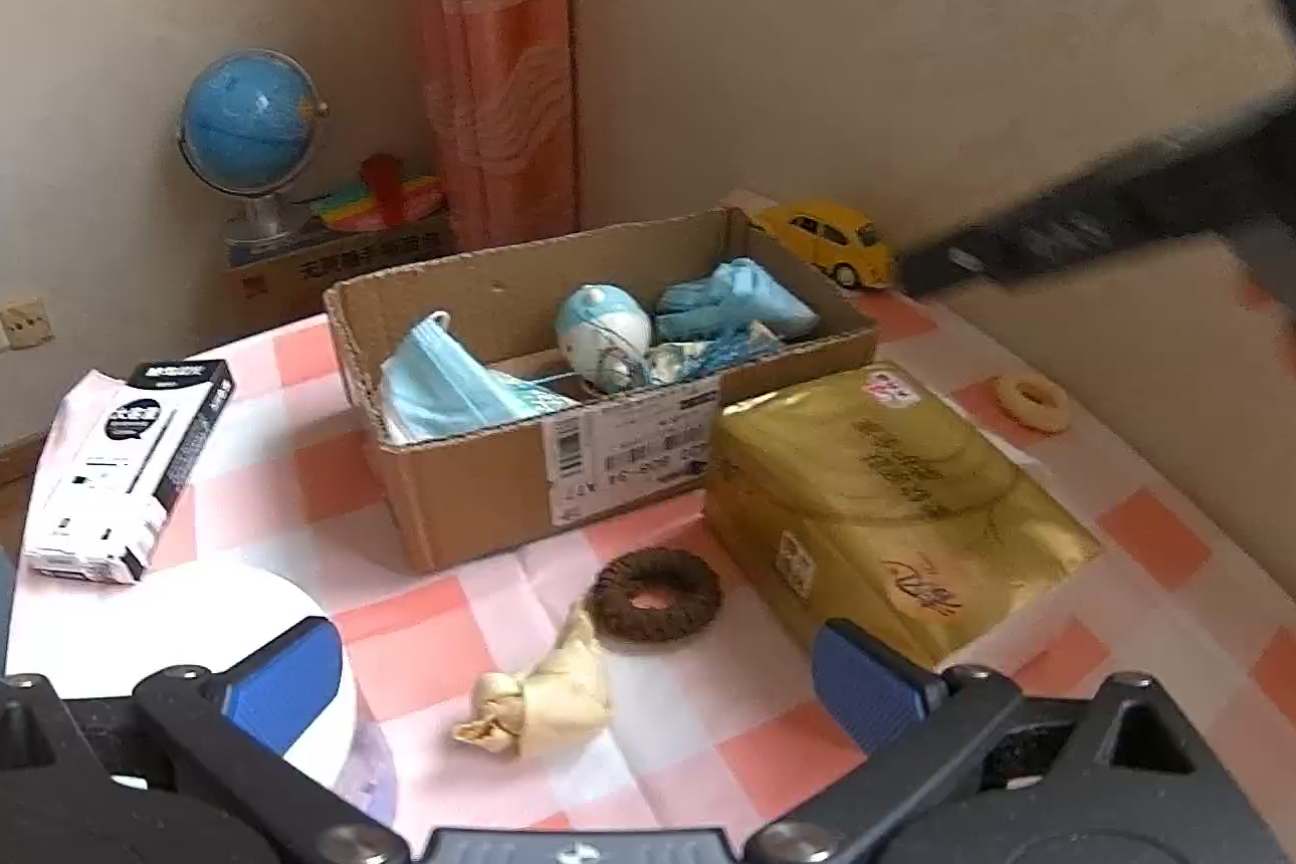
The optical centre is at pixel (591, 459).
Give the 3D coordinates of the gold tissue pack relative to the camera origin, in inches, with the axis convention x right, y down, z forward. (3.7, 0.6, 9.6)
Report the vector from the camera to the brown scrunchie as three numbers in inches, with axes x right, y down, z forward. (1.7, 2.0, 11.2)
